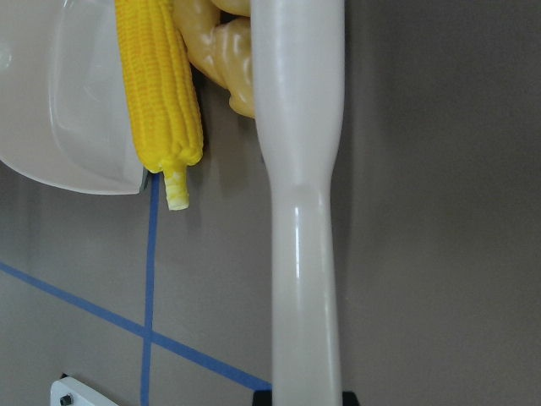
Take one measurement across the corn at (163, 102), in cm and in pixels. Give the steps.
True span ~ 4.5 cm
Opposite edges: (127, 108), (195, 97)
Apparent span = sqrt((195 - 127)**2 + (108 - 97)**2) = 69 px
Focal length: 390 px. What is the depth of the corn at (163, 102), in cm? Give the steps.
Depth = focal length * true span / apparent span = 390 * 4.5 / 69 = 25.4 cm
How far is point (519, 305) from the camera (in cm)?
18.1
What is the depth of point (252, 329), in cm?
26.9
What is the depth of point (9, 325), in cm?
48.8
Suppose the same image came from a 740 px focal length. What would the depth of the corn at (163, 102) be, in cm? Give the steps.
Depth = focal length * true span / apparent span = 740 * 4.5 / 69 = 48.3 cm
